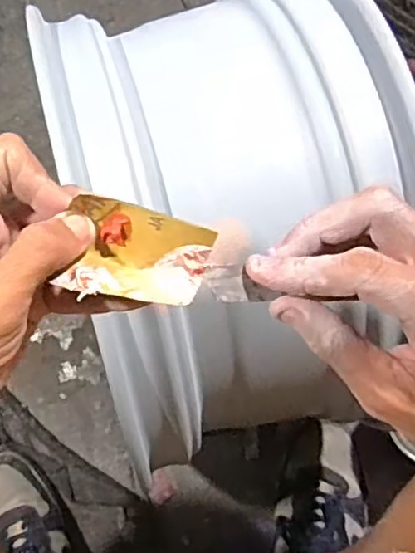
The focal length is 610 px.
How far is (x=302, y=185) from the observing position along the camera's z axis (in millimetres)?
425

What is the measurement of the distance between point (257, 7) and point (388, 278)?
11.79 inches

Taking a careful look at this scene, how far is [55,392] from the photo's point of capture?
2.491ft

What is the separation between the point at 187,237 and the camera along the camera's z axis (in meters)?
0.266

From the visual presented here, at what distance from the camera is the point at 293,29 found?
0.448 m

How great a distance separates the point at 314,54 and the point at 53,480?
55.4 cm

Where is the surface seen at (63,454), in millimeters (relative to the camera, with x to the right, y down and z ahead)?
(-177, 216, 733)

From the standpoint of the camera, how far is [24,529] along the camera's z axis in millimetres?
663

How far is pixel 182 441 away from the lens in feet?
1.559

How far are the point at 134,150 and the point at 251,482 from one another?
52.7 centimetres

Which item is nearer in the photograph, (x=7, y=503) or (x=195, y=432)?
(x=195, y=432)

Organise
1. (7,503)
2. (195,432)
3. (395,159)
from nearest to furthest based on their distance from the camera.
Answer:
(395,159)
(195,432)
(7,503)

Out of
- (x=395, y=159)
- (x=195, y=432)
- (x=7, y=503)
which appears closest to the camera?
(x=395, y=159)

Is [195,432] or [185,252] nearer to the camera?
[185,252]

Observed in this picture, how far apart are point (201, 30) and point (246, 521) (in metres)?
0.548

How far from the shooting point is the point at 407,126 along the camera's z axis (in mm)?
413

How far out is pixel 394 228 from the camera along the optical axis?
27.4 centimetres

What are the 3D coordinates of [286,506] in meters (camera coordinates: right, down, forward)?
(0.084, 0.255, 0.707)

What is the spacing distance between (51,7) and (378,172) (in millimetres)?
711

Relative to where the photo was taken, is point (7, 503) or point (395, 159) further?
point (7, 503)

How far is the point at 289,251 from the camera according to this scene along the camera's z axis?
0.950 ft

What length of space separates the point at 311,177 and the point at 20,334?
25.0 centimetres

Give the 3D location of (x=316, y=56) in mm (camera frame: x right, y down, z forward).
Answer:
(74, -154, 434)
